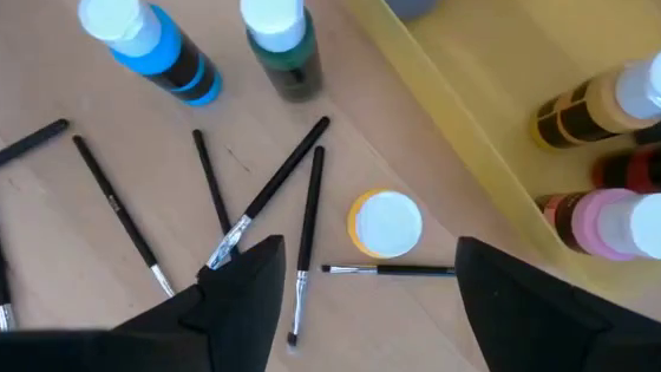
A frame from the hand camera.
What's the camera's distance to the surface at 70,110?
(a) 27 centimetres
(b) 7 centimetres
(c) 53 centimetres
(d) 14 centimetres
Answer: (a)
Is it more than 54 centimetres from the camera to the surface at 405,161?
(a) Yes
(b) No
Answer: (b)
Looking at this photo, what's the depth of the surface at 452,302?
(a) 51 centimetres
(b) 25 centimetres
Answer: (b)
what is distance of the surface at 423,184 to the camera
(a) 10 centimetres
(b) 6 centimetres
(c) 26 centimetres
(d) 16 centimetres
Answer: (c)
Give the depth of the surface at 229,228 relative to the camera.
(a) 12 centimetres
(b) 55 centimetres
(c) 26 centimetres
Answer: (c)
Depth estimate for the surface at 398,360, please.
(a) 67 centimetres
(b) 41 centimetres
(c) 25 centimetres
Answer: (c)
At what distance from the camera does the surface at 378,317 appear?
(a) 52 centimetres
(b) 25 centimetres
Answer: (b)
